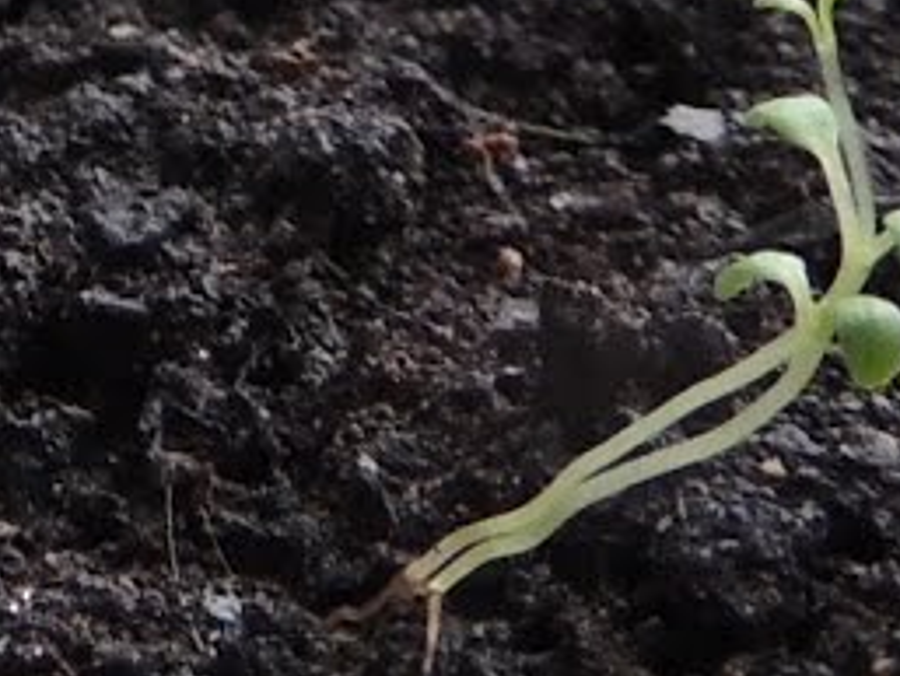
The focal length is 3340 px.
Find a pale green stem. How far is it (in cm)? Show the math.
Pixel: (611, 453)
Opposite edges: (407, 579), (796, 338)
Apparent size = sqrt((796 - 407)^2 + (579 - 338)^2) = 458 px
Physical size ≈ 1.6 cm
Depth = focal length * physical size / apparent size = 3340 * 1.6 / 458 = 11.7 cm
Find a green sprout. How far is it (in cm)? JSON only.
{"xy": [779, 359], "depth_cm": 11.6}
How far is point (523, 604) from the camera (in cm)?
11.8
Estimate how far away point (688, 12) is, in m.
0.139
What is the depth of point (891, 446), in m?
0.122
